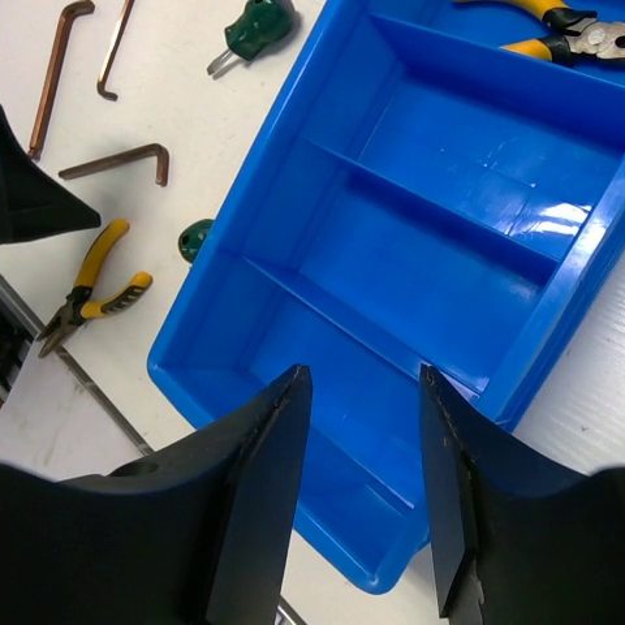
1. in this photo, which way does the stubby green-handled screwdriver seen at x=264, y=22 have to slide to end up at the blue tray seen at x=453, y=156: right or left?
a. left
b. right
b
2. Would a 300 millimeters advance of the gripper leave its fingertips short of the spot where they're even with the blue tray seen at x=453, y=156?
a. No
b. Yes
a
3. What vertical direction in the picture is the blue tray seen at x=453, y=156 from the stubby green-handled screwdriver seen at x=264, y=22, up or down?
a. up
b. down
b
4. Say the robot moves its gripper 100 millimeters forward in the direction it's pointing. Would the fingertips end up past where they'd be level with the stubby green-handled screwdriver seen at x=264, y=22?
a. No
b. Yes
a
